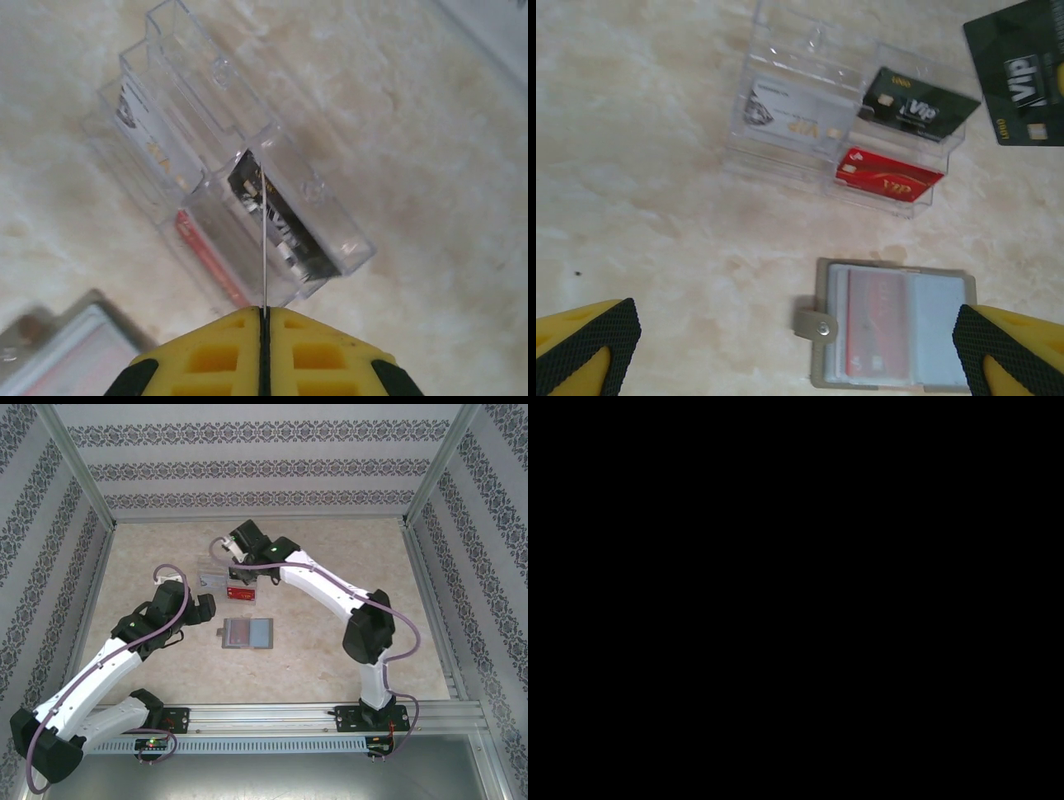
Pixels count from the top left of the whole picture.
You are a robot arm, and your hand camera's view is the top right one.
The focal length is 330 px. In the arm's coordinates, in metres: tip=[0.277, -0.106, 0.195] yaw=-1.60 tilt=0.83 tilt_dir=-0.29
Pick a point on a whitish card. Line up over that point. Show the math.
Whitish card: pixel (795, 119)
Where the gripper would land: (734, 317)
Offset right in the picture ≈ 0.035 m
Offset up in the picture ≈ 0.159 m
Picture right, in the arm's axes = (cos(yaw), sin(yaw)) = (cos(-1.60), sin(-1.60)) = (-0.029, -1.000)
Picture up, in the arm's axes = (-sin(yaw), cos(yaw)) = (1.000, -0.029)
Move = offset right * picture right + offset up * picture up = 0.035 * (-0.029, -1.000) + 0.159 * (1.000, -0.029) = (0.158, -0.040) m
Goal = tip + move = (0.277, -0.106) + (0.158, -0.040) = (0.435, -0.146) m
Distance to move = sqrt(0.158^2 + (-0.040)^2) = 0.163 m
Lined up before moving (within 0.02 m)? 0.163 >= 0.02, so no
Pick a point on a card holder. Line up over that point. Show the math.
Card holder: pixel (894, 325)
Where the gripper would land: (734, 317)
Offset right in the picture ≈ 0.138 m
Offset up in the picture ≈ -0.006 m
Picture right, in the arm's axes = (cos(yaw), sin(yaw)) = (cos(-1.60), sin(-1.60)) = (-0.029, -1.000)
Picture up, in the arm's axes = (-sin(yaw), cos(yaw)) = (1.000, -0.029)
Move = offset right * picture right + offset up * picture up = 0.138 * (-0.029, -1.000) + (-0.006) * (1.000, -0.029) = (-0.010, -0.138) m
Goal = tip + move = (0.277, -0.106) + (-0.010, -0.138) = (0.267, -0.244) m
Distance to move = sqrt((-0.010)^2 + (-0.138)^2) = 0.138 m
Lined up before moving (within 0.02 m)? 0.138 >= 0.02, so no
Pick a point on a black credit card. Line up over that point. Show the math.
Black credit card: pixel (1023, 73)
Where the gripper would land: (734, 317)
Offset right in the picture ≈ 0.135 m
Offset up in the picture ≈ 0.130 m
Picture right, in the arm's axes = (cos(yaw), sin(yaw)) = (cos(-1.60), sin(-1.60)) = (-0.029, -1.000)
Picture up, in the arm's axes = (-sin(yaw), cos(yaw)) = (1.000, -0.029)
Move = offset right * picture right + offset up * picture up = 0.135 * (-0.029, -1.000) + 0.130 * (1.000, -0.029) = (0.126, -0.139) m
Goal = tip + move = (0.277, -0.106) + (0.126, -0.139) = (0.403, -0.245) m
Distance to move = sqrt(0.126^2 + (-0.139)^2) = 0.188 m
Lined up before moving (within 0.02 m)? 0.188 >= 0.02, so no
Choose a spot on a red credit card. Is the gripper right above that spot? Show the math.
Red credit card: pixel (878, 323)
Where the gripper would land: (734, 317)
Offset right in the picture ≈ 0.123 m
Offset up in the picture ≈ -0.004 m
Picture right, in the arm's axes = (cos(yaw), sin(yaw)) = (cos(-1.60), sin(-1.60)) = (-0.029, -1.000)
Picture up, in the arm's axes = (-sin(yaw), cos(yaw)) = (1.000, -0.029)
Move = offset right * picture right + offset up * picture up = 0.123 * (-0.029, -1.000) + (-0.004) * (1.000, -0.029) = (-0.008, -0.123) m
Goal = tip + move = (0.277, -0.106) + (-0.008, -0.123) = (0.269, -0.229) m
Distance to move = sqrt((-0.008)^2 + (-0.123)^2) = 0.123 m
Lined up (within 0.02 m)? 0.123 >= 0.02, so no
